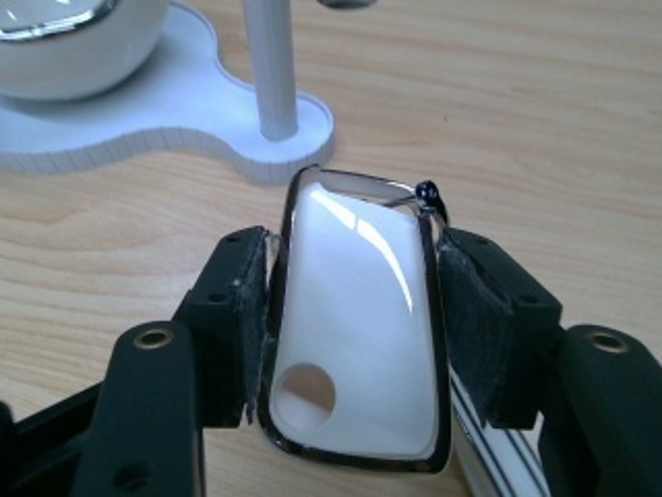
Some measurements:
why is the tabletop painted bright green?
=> it isn't green, it's a light wood-grain surface.
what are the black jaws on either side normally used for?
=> they're used for gripping and holding objects.
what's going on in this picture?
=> a black gripper is holding a shiny white case-like object with a dark rim and a round hole over a light wooden surface, with a pale stand and a rounded white object behind it.
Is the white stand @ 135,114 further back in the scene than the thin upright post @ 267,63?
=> Yep
